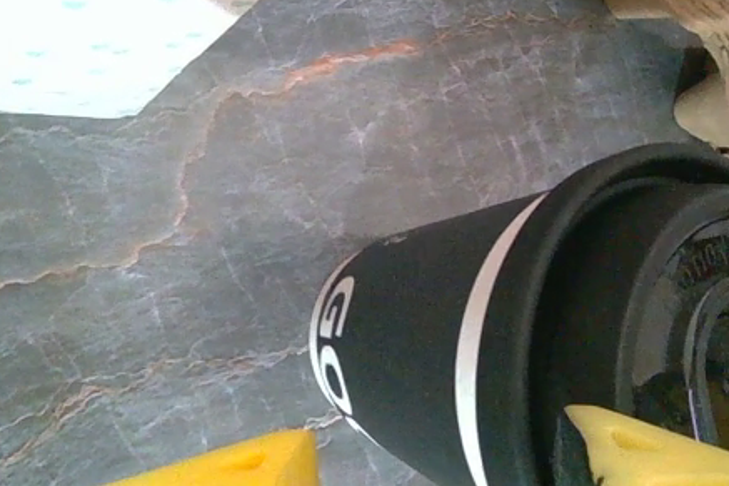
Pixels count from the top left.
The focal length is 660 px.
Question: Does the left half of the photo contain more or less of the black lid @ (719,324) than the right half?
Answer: less

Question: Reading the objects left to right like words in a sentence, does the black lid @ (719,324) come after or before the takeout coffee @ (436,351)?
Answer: after

